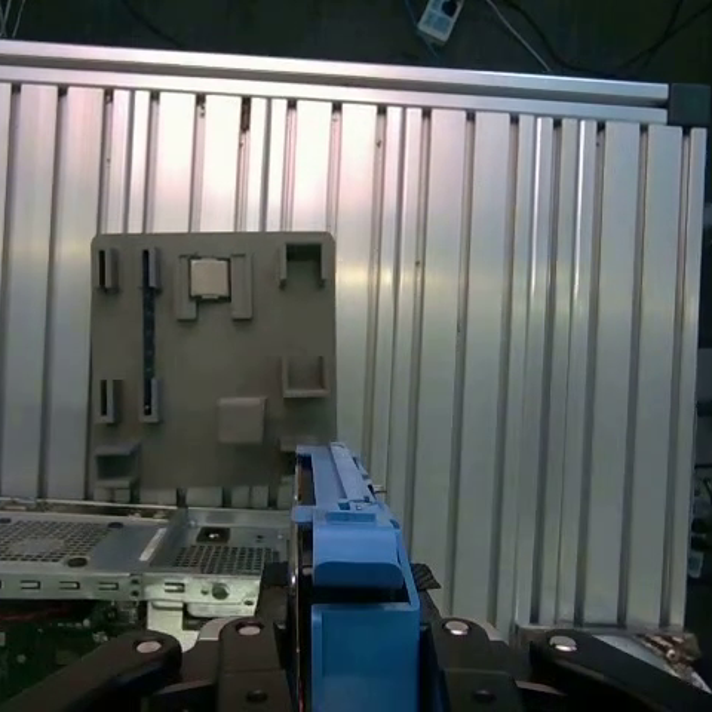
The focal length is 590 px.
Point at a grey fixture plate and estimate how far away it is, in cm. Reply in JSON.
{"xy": [209, 356], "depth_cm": 50.3}
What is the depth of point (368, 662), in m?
0.117
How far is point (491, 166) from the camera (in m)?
0.523
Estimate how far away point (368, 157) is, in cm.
51.9
